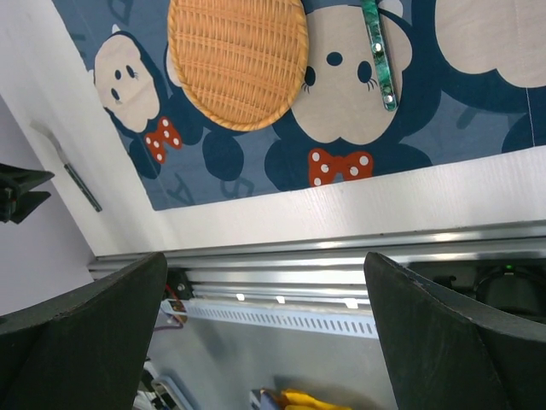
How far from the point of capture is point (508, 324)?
0.071 m

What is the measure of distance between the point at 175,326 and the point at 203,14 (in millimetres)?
634

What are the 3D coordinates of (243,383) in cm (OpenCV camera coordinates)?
(-6.2, 37.4, 70.6)

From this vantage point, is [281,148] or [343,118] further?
[281,148]

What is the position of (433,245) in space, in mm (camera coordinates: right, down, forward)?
(172, 40, 356)

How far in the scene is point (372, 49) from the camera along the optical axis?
0.966 feet

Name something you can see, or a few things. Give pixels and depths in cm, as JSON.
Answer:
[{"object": "spoon handle", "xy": [378, 52], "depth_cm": 29.3}, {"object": "plate", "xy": [237, 60], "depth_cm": 36.9}]

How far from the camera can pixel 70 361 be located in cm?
7.7

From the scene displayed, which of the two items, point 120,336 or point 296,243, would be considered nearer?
point 120,336

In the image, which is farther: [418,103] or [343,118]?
[343,118]

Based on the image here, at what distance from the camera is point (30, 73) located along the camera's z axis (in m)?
0.611

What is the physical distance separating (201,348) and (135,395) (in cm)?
67.7

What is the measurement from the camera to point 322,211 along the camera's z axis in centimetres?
40.9

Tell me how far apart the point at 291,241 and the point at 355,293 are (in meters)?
0.108

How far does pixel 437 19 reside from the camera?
26.5 cm

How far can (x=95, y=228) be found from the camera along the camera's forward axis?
75.6 centimetres

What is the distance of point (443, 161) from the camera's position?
0.310 m

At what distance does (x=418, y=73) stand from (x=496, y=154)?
9.7 centimetres
